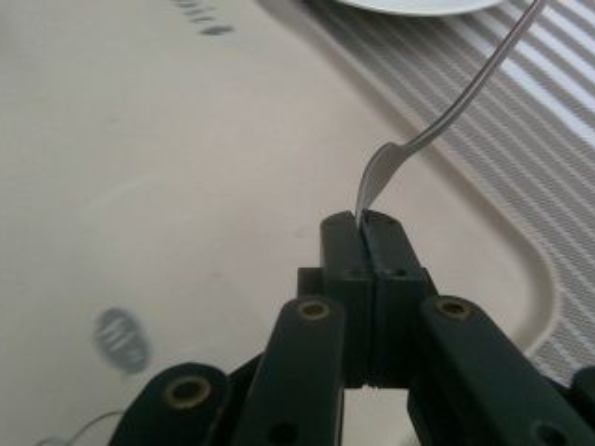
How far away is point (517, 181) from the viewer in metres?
0.22

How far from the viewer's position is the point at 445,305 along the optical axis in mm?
74

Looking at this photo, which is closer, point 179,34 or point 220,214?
point 220,214

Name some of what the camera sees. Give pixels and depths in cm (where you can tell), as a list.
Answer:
- utensil (449, 116)
- beige Rabbit tray (112, 140): 22.4 cm

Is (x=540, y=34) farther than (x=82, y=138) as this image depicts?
Yes

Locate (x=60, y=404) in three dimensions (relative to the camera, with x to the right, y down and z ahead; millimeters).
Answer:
(-97, 75, 171)

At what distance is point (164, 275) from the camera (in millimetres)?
194

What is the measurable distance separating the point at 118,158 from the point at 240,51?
0.10 meters

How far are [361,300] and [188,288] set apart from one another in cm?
12.8

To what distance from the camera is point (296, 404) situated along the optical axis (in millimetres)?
53

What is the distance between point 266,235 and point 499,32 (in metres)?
0.22

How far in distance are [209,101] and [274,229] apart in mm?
89

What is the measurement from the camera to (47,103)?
0.764 feet

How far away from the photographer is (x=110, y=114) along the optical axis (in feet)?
0.76

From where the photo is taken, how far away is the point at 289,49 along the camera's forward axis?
0.833 feet

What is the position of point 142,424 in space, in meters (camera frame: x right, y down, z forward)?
(-0.020, 0.026, 0.053)

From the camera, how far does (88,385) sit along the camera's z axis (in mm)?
174

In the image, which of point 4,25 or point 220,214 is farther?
point 4,25
